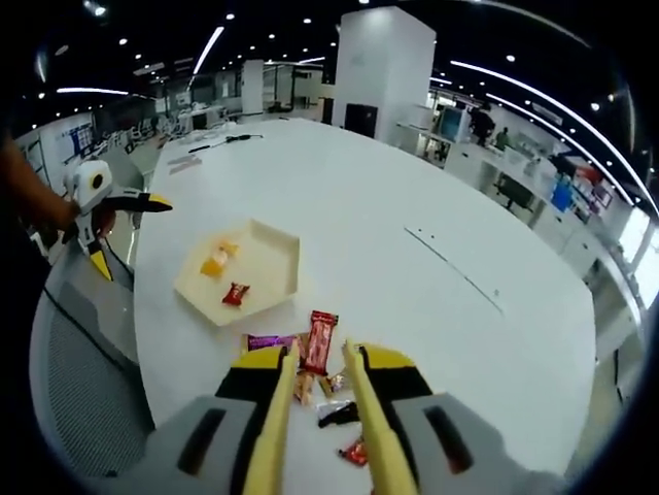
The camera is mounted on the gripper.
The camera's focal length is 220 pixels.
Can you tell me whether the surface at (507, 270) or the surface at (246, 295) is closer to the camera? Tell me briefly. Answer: Looks like the surface at (246, 295).
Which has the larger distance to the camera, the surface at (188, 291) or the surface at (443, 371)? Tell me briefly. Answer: Probably the surface at (188, 291).
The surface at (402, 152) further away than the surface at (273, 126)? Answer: Nope
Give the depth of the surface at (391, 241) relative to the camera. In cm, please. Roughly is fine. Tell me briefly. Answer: Approximately 44 cm.
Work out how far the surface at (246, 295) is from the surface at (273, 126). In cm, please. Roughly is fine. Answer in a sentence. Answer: That's roughly 140 cm.
